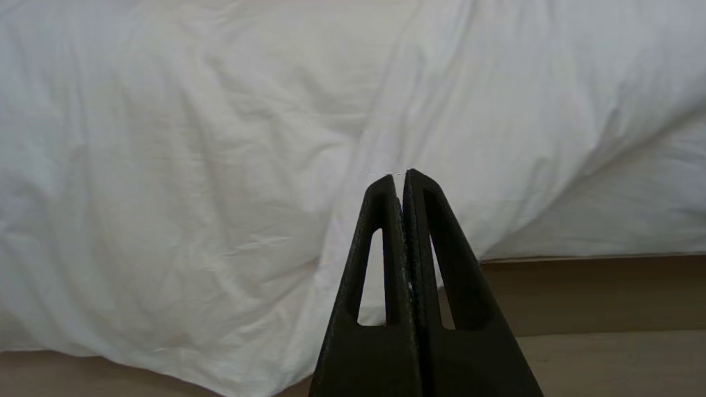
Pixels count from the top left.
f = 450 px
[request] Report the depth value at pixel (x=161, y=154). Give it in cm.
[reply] Approx. 49.9 cm.
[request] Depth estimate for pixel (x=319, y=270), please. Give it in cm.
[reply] Approx. 47.2 cm.
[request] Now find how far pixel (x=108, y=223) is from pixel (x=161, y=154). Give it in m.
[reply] Approx. 0.110 m.
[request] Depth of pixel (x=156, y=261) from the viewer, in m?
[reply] Approx. 0.530 m.
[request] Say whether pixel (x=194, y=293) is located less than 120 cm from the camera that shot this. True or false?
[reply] True.
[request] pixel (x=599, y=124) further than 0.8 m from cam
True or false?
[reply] False.
